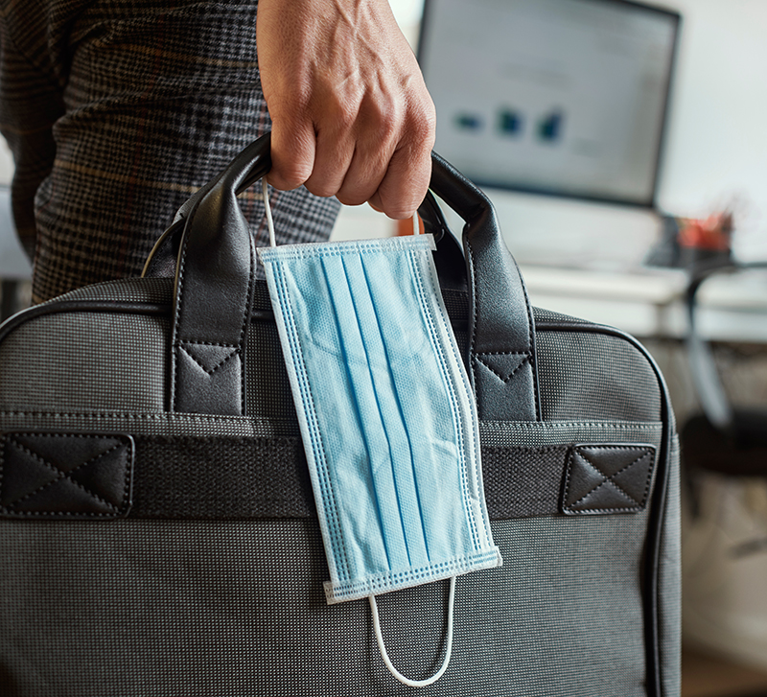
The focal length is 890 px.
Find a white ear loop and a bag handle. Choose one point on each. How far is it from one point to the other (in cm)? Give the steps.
White ear loop: at (447, 647), depth ~ 46.0 cm
Bag handle: at (233, 294), depth ~ 43.8 cm
Offset across the image ~ 21.1 cm
Depth offset = 46.0 - 43.8 = 2.2 cm
Total distance = sqrt(offset across the image**2 + depth offset**2) = sqrt(21.1**2 + 2.2**2) = 21.2 cm
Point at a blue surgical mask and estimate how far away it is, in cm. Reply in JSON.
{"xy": [382, 411], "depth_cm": 46.0}
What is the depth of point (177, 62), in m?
0.52
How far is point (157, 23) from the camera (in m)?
0.51
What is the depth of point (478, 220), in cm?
49.0
